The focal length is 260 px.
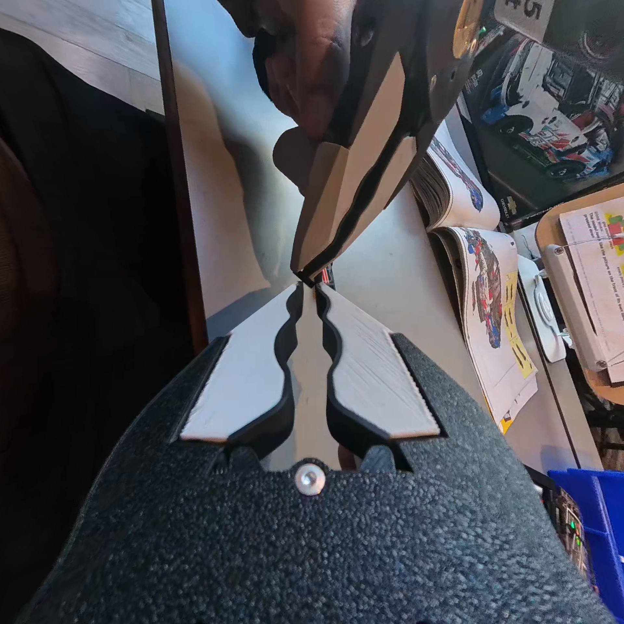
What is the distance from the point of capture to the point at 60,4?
31.17 inches

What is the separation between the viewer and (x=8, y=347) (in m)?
0.123

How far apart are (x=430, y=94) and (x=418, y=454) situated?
0.165m

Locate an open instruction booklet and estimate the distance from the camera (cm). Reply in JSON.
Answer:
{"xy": [486, 304], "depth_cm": 35.4}

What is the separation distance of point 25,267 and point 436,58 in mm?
230

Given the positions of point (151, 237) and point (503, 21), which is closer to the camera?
point (503, 21)

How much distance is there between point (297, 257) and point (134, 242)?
0.542 feet

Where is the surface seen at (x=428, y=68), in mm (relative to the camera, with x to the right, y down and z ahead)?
(54, -112, 120)

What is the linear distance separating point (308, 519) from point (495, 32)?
36.53 inches

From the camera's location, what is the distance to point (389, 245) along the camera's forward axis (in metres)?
0.272

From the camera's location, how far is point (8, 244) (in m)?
0.121

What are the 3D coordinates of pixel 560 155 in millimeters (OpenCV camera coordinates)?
(466, -293, 491)

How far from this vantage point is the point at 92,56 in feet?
2.656

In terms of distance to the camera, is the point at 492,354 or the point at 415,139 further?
the point at 492,354

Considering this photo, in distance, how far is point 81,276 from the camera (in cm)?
18.4

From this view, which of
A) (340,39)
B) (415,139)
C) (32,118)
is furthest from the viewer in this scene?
(32,118)

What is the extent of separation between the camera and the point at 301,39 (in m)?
0.118

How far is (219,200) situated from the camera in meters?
0.167
